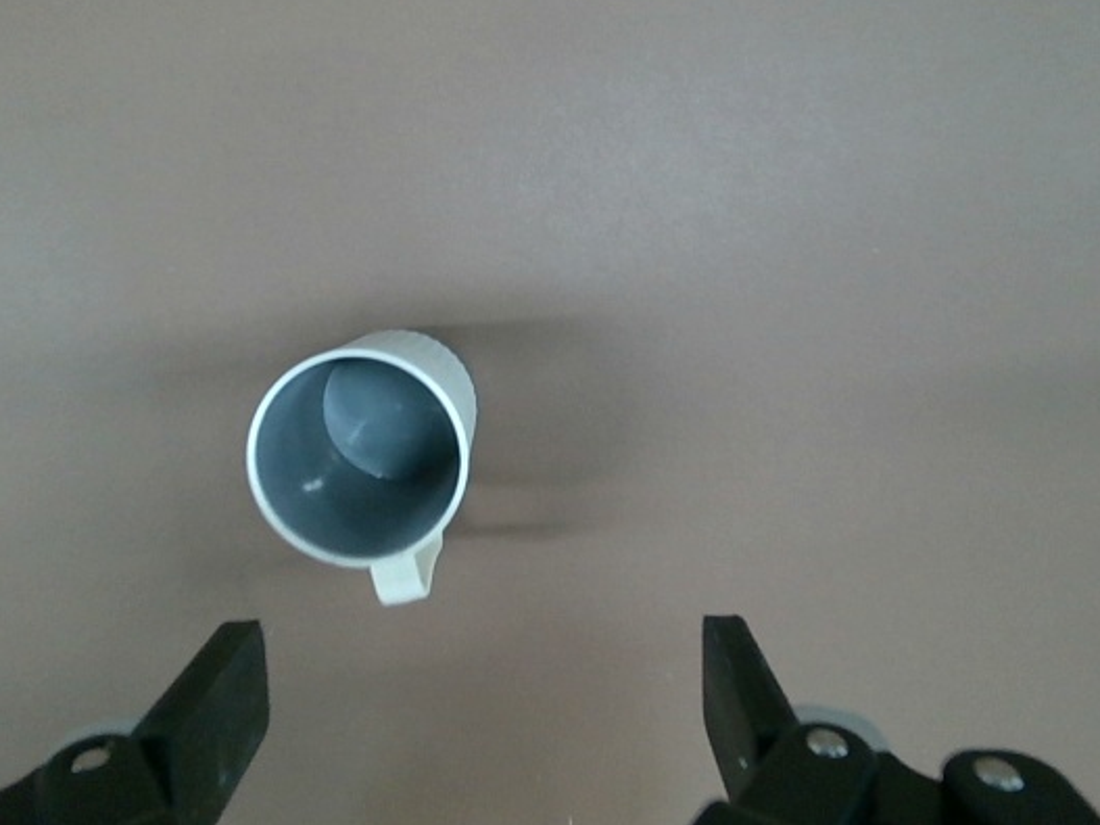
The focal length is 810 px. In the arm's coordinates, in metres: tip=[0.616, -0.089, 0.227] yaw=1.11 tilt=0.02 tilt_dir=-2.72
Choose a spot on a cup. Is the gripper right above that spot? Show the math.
Cup: at (357, 454)
Spot straight below the gripper: (518, 418)
Offset right in the image ≈ -0.080 m
Offset up in the image ≈ -0.017 m
Image right, in the arm's axes = (cos(yaw), sin(yaw)) = (cos(1.11), sin(1.11)) = (0.445, 0.896)
Image up, in the arm's axes = (-sin(yaw), cos(yaw)) = (-0.896, 0.445)
Move = offset right × image right + offset up × image up = -0.080 × (0.445, 0.896) + (-0.017) × (-0.896, 0.445) = (-0.020, -0.079) m
Goal = tip + move = (0.616, -0.089) + (-0.020, -0.079) = (0.596, -0.168) m
Distance to move = √((-0.020)² + (-0.079)²) = 0.081 m
Lined up (within 0.02 m)? 0.081 ≥ 0.02, so no
